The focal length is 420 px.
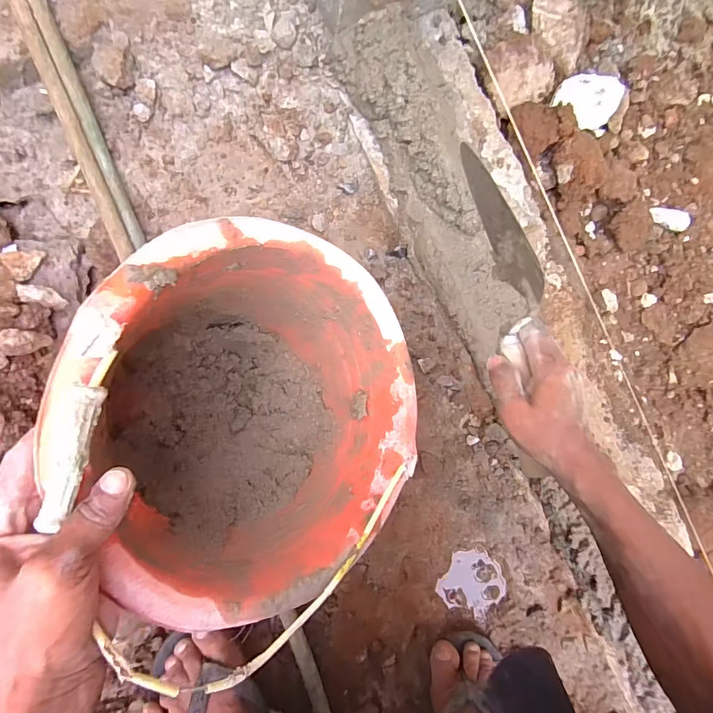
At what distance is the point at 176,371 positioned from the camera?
1.480 ft

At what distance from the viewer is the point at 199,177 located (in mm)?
524

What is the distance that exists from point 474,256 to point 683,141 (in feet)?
1.40

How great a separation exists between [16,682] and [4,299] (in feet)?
1.30

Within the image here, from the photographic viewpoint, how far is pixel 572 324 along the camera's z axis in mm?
581

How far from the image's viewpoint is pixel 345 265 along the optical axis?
0.37 metres

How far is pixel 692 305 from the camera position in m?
0.65

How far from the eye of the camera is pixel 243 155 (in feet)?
1.73

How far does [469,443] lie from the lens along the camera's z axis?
54.7 cm

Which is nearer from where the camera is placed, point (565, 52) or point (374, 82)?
point (374, 82)

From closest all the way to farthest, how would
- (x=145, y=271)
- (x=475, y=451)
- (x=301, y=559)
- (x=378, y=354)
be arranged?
1. (x=145, y=271)
2. (x=301, y=559)
3. (x=378, y=354)
4. (x=475, y=451)

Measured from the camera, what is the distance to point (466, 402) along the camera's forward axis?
549 mm

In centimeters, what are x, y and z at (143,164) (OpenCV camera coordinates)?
(-25.6, -23.1, 50.9)

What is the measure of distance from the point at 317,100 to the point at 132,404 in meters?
0.42

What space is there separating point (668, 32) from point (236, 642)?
102.5 cm

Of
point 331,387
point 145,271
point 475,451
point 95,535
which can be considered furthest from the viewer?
point 475,451

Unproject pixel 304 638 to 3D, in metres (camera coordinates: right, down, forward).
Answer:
(-0.060, 0.326, 0.489)

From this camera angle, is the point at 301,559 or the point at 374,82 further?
the point at 374,82

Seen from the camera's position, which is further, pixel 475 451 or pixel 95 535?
pixel 475 451

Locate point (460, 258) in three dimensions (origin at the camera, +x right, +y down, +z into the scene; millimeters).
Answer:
(131, -124, 535)

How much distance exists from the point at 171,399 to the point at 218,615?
23.0cm

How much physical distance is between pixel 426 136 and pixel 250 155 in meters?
0.22

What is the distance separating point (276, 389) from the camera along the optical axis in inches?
18.57
